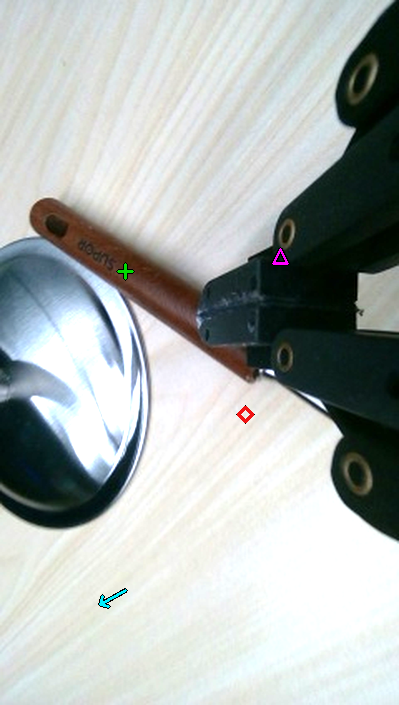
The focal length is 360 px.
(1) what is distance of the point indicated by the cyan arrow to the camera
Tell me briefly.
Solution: Close to 17.3 centimeters.
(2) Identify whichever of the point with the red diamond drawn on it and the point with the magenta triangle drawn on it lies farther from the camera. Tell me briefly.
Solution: The point with the red diamond drawn on it.
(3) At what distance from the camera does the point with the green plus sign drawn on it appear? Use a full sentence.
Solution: The camera is 14.0 centimeters from the point with the green plus sign drawn on it.
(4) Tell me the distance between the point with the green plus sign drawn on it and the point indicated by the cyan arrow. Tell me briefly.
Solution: Straight line: 15.8 centimeters.
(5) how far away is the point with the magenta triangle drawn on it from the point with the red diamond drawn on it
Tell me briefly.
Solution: That's roughly 7.4 centimeters.
